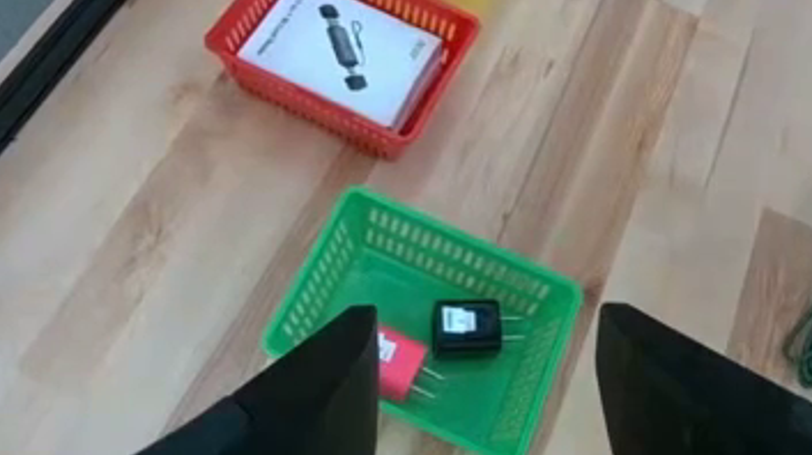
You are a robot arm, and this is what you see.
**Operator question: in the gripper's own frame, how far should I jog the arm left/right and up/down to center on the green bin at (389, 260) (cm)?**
Shift 3.7 cm left and 14.1 cm down.

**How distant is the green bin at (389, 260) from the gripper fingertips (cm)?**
The green bin is 37.7 cm away.

